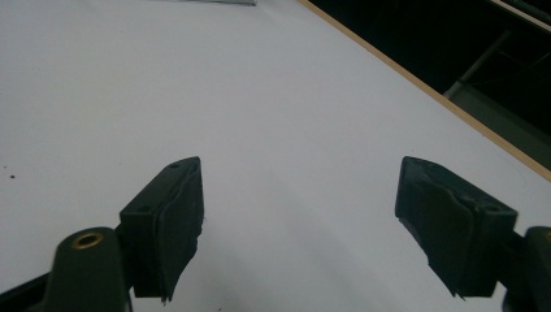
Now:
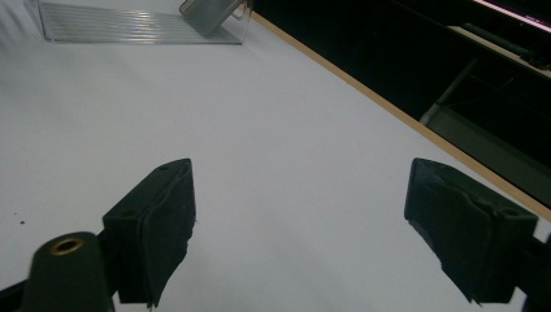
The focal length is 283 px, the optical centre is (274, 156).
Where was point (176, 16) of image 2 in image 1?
out of view
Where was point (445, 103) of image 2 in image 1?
[468, 81]
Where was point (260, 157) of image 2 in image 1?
[272, 122]
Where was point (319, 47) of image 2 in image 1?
[336, 19]
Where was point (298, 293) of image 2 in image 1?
[310, 265]
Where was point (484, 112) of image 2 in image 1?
[510, 92]
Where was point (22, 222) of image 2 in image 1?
[12, 177]
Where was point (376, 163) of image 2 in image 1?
[397, 134]
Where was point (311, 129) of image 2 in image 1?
[328, 96]
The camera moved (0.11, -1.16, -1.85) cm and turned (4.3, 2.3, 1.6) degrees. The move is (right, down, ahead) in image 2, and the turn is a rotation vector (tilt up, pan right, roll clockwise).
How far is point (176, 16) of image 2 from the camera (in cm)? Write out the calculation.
Match in image 1: out of view, so can't triangulate
Depth: about 42.9 cm
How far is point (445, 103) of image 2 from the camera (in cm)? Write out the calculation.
Match in image 1: (468, 81)
Lens distortion: small
With the camera's turn undone = (468, 81) rotated by (-4.3, -2.3, -1.6) degrees = (447, 100)
Disparity in y = 100 - 103 = -3 px, too small to triangulate
Depth: about 152.3 cm
